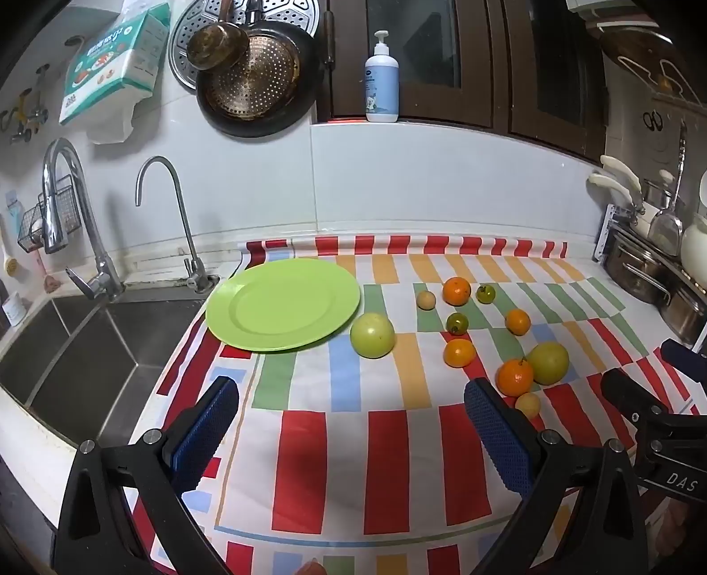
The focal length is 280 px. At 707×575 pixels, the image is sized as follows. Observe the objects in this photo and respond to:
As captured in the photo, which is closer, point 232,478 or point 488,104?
point 232,478

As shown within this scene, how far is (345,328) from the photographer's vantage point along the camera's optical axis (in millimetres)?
339

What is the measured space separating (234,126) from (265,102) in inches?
2.84

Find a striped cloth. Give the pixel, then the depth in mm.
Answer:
(355, 448), 204 mm

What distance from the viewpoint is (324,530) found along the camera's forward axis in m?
0.141

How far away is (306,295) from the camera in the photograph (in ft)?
1.306

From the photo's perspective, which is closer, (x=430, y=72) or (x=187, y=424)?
(x=187, y=424)

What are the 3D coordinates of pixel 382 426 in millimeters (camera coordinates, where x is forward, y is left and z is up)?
(223, -27, -124)

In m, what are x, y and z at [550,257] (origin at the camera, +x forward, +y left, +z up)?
(0.522, -0.463, 0.076)

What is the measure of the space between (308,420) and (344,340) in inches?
4.48

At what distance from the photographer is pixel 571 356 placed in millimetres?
271

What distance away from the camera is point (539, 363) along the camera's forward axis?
0.234m

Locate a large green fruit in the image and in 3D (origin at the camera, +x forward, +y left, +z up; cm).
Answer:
[372, 336], at (28.2, -2.0, -5.0)

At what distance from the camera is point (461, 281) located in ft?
1.201

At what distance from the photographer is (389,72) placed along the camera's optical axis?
36.5 centimetres

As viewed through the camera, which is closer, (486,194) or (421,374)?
(421,374)

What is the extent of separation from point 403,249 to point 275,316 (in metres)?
0.279

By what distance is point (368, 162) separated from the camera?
1.485 ft

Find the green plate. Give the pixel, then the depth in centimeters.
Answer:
[283,306], 37.9 centimeters

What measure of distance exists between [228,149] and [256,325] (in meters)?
0.333

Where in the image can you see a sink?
(87, 346)
